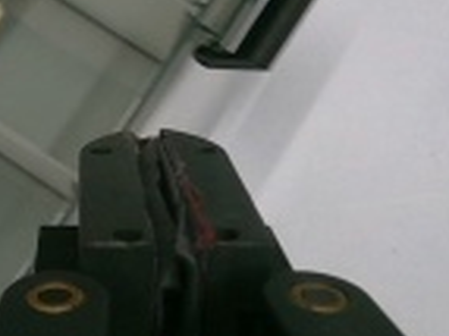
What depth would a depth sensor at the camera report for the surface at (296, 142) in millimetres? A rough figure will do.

~209 mm

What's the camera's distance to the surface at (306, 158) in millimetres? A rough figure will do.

~208 mm

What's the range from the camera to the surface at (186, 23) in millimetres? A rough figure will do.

~166 mm

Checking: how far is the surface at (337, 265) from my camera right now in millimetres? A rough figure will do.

~205 mm

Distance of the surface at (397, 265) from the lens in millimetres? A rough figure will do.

~210 mm

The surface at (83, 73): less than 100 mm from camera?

No

